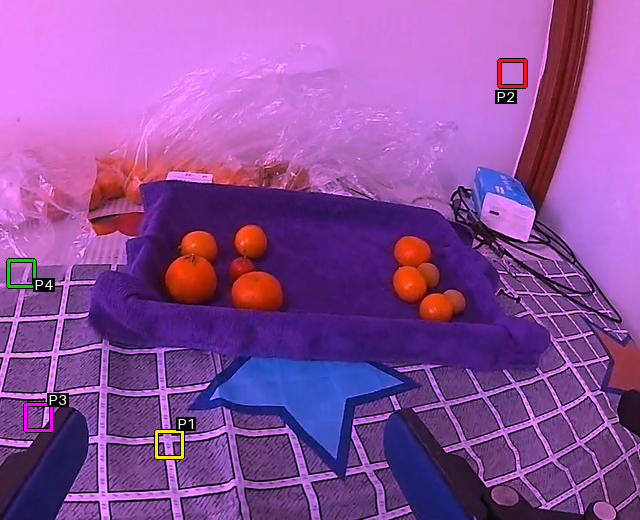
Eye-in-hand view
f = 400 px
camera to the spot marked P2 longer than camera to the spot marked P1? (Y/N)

Y.

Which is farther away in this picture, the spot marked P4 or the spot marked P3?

The spot marked P4.

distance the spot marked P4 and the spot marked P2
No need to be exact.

792 millimetres.

